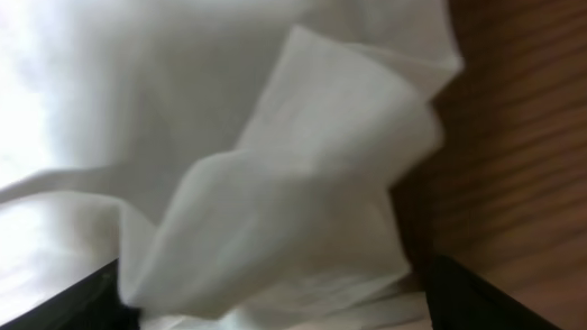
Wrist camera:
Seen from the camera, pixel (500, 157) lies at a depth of 95 millimeters.
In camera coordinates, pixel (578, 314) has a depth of 104 millimeters.
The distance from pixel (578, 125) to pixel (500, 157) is 21 millimeters.
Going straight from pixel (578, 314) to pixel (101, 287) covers 123 millimeters.
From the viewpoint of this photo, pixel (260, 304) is 95 millimeters away.
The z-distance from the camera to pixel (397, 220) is 98 millimeters.
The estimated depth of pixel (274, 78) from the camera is 91 millimeters.
